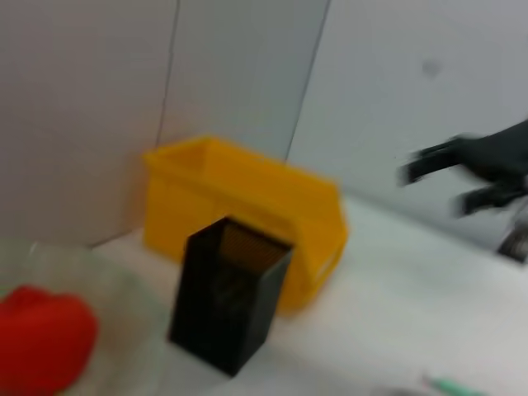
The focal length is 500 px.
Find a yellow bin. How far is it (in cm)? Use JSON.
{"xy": [195, 183], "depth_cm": 53.0}
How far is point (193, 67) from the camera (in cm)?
61.4
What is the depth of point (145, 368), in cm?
36.7
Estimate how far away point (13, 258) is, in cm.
44.7
